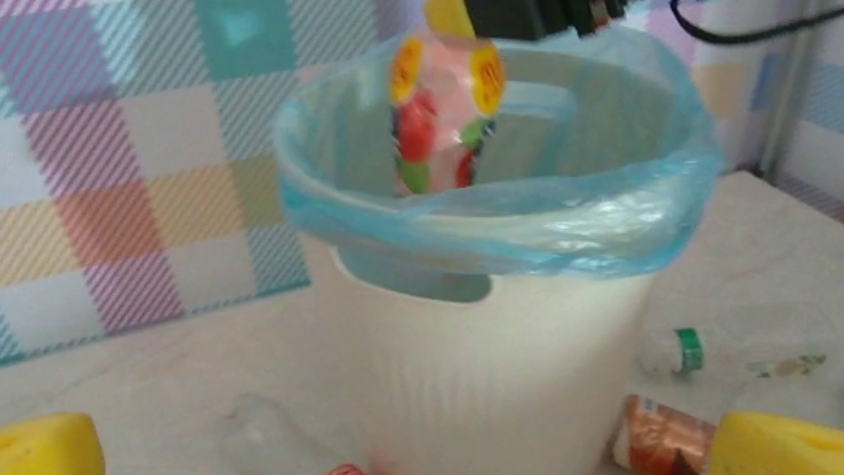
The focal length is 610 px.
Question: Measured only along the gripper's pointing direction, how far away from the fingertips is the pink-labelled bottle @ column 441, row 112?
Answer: 26.5 cm.

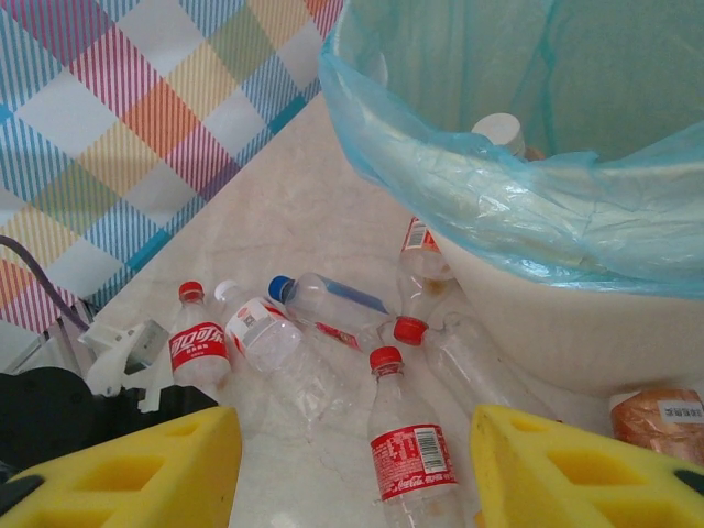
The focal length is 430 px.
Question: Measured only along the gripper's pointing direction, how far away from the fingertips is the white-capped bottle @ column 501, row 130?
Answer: 20.2 cm.

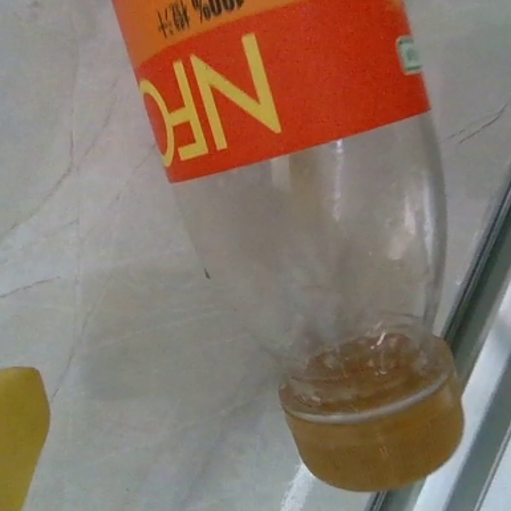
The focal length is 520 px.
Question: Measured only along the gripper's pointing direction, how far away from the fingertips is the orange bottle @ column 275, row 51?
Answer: 1.7 cm.

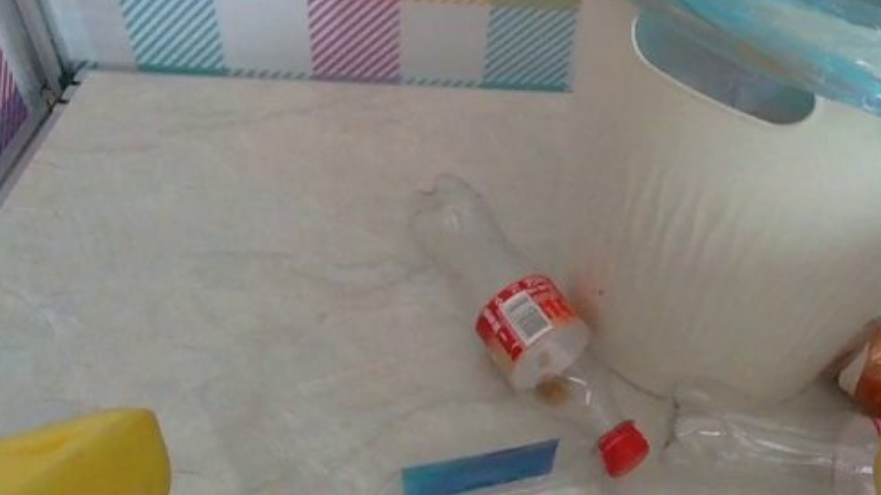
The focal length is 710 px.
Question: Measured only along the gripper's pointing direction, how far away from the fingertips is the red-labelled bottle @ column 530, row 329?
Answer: 28.7 cm.

